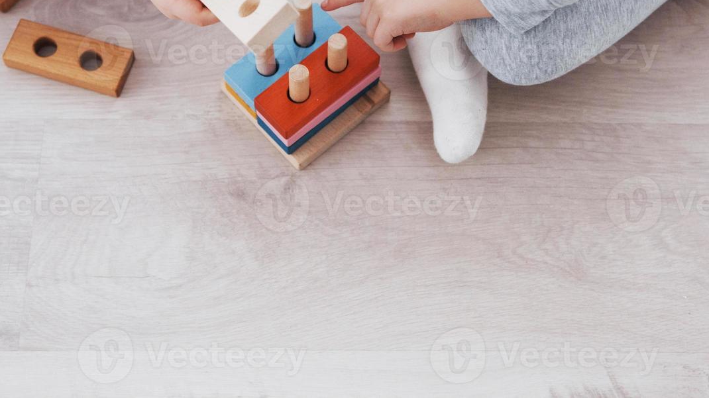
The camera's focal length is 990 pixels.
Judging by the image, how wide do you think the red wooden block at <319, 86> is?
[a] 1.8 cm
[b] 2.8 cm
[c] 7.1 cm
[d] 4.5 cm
d
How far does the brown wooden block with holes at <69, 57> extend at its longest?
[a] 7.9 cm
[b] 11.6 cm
b
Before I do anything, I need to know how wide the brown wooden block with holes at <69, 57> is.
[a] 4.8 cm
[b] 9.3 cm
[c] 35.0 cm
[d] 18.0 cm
a
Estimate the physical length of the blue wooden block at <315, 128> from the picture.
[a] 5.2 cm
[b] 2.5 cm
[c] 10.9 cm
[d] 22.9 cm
c
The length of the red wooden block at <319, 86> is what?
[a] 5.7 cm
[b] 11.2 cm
b
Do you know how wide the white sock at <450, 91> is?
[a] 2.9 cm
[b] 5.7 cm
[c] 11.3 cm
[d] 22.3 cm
b
